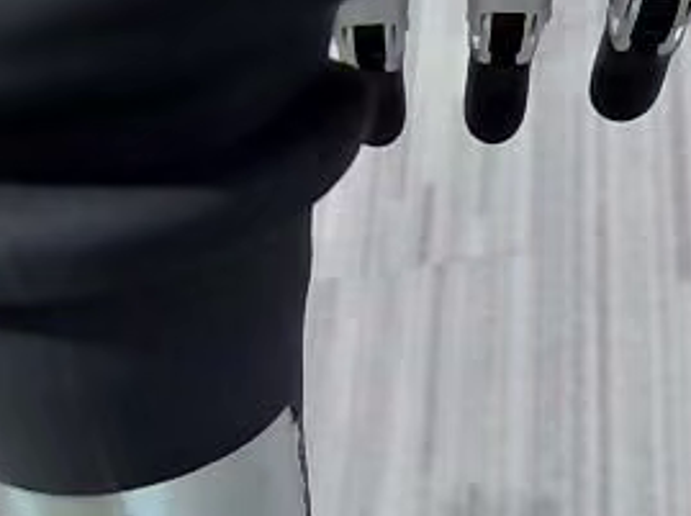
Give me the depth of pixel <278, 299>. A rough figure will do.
6 centimeters
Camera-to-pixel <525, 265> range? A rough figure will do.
71 centimeters
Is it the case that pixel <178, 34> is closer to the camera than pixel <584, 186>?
yes
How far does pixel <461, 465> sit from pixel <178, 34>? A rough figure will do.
65 centimeters
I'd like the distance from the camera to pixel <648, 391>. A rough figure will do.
60 centimeters
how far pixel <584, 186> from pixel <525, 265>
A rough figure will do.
9 centimeters
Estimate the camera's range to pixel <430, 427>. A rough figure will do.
69 centimeters
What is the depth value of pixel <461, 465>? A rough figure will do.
66 centimeters
